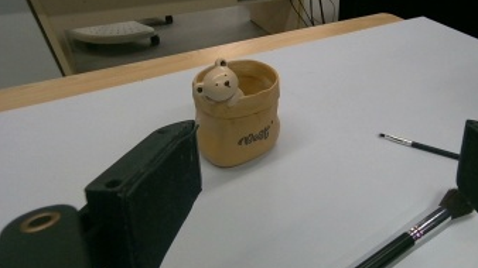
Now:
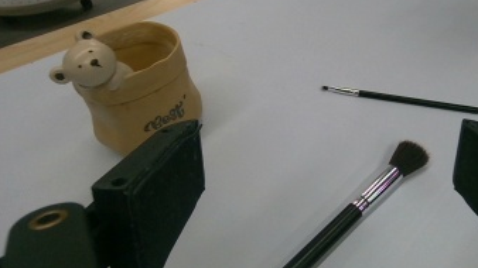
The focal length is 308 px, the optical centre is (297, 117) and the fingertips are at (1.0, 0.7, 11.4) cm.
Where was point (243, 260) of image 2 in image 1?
[311, 263]
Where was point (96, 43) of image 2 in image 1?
[228, 69]
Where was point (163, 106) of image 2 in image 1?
[256, 126]
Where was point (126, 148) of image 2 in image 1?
[219, 157]
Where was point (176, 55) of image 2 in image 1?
[275, 88]
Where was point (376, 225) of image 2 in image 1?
[427, 256]
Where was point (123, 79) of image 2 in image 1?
[238, 100]
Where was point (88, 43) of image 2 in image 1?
[223, 68]
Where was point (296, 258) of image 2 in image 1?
out of view
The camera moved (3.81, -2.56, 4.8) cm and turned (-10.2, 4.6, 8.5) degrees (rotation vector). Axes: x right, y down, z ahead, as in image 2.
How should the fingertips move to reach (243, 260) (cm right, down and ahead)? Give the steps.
Same point in image 1: (311, 263)
Lens distortion: small
With the camera's turn undone = (311, 263) rotated by (10.2, -4.6, -8.5) degrees = (302, 199)
Disparity in y = 199 - 260 = -61 px
Pixels from centre = 199 - 117 = 82 px
Depth = (focal length * move down - pixels from centre * move ahead) / disparity = (308 * (-2.56) - 82 * 4.8) / (-61) = (-788.48 - 393.6) / (-61) = -1182.08 / (-61) = 19.4 cm
Right of the camera = (x - centre x) * depth / focal length = (243 - 297) * 19.4 / 308 = -3.4 cm
Down from the camera = (y - centre y) * depth / focal length = (260 - 117) * 19.4 / 308 = 9.0 cm
From the fingertips = (right, down, depth) - fingertips = (-3.4, 9.0, 19.4) - (1.0, 0.7, 11.4) = (-4.4, 8.3, 8.0) cm
Between the fingers? no
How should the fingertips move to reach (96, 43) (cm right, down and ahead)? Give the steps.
Same point in image 1: (228, 69)
Lens distortion: small
With the camera's turn undone = (228, 69) rotated by (10.2, -4.6, -8.5) degrees = (187, 23)
Disparity in x = 187 - 96 = 91 px
Pixels from centre = 187 - 297 = -110 px
Depth = (focal length * move right - pixels from centre * move ahead) / disparity = (308 * 3.81 - (-110) * 4.8) / 91 = (1173.48 - (-528)) / 91 = 1701.48 / 91 = 18.7 cm
Right of the camera = (x - centre x) * depth / focal length = (96 - 297) * 18.7 / 308 = -12.2 cm
Down from the camera = (y - centre y) * depth / focal length = (43 - 117) * 18.7 / 308 = -4.5 cm
From the fingertips = (right, down, depth) - fingertips = (-12.2, -4.5, 18.7) - (1.0, 0.7, 11.4) = (-13.2, -5.2, 7.3) cm
Between the fingers? no
